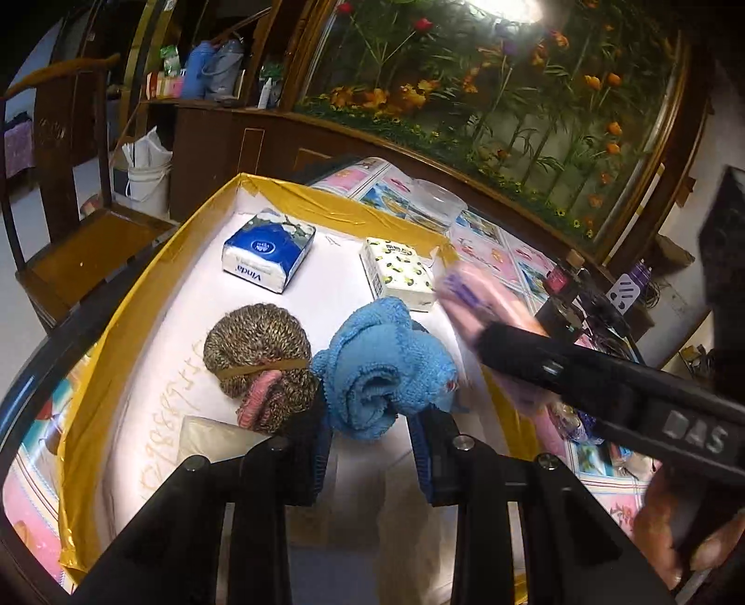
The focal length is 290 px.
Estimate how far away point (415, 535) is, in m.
0.119
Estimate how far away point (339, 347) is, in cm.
9.8
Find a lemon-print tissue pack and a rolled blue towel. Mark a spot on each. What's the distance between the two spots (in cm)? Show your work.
Lemon-print tissue pack: at (396, 272), depth ≈ 24.2 cm
Rolled blue towel: at (382, 372), depth ≈ 8.9 cm
Offset across the image ≈ 5.6 cm
Depth offset = 24.2 - 8.9 = 15.3 cm
Straight-line distance = √(offset across the image² + depth offset²) = √(5.6² + 15.3²) = 16.3 cm
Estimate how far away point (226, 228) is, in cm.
23.5
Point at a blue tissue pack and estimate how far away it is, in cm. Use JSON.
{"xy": [267, 256], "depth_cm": 19.7}
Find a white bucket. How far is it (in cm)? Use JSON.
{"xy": [149, 181], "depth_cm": 119.4}
